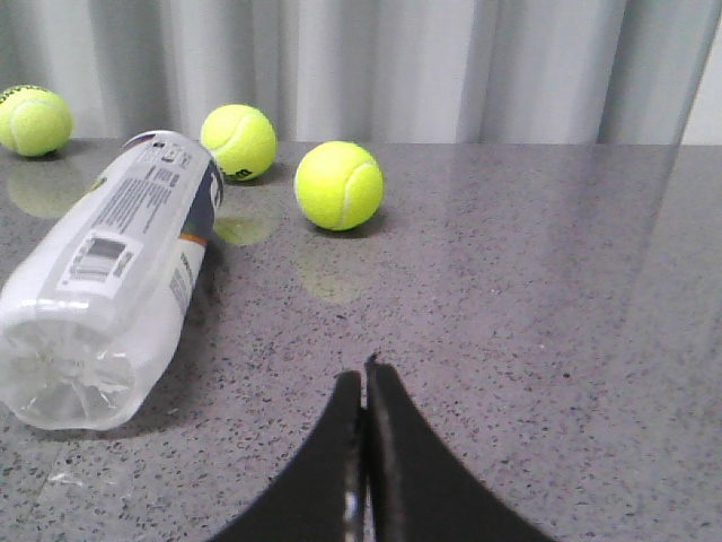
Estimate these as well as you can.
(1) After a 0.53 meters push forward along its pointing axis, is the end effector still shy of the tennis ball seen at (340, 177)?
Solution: no
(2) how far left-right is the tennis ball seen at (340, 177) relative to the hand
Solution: The left/right gap between the gripper fingers and the tennis ball seen at (340, 177) measures 1.8 centimeters left.
